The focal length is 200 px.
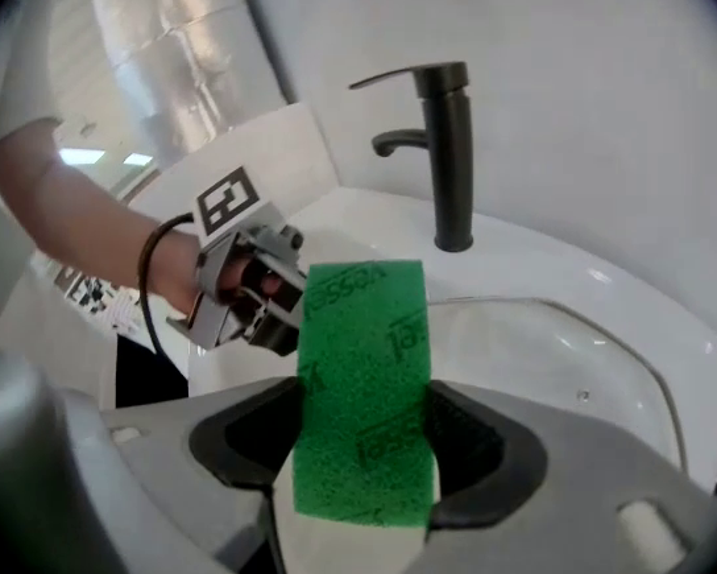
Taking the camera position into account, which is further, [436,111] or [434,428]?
[436,111]

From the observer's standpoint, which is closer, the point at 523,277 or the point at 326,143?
the point at 523,277

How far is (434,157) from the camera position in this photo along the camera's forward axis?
0.144 metres

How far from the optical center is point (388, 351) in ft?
0.345

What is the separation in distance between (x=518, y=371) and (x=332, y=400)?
0.489ft

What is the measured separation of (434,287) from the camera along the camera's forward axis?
19.8 centimetres

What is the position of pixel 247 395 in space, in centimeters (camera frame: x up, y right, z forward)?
(-4.9, -5.0, 7.6)

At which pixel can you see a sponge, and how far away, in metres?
[367,376], 0.103 metres

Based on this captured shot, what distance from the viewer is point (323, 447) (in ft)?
0.305

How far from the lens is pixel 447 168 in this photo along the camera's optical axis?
14.4cm

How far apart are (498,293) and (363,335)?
133mm

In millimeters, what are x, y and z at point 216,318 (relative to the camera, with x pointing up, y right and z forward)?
(-24, -105, 128)

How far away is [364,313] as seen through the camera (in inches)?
4.41

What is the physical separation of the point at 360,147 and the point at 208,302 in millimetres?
372

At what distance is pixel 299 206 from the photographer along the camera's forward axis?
0.460m

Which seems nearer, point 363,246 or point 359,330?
point 359,330

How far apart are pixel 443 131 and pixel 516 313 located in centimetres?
16.2

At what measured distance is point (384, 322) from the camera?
0.360ft
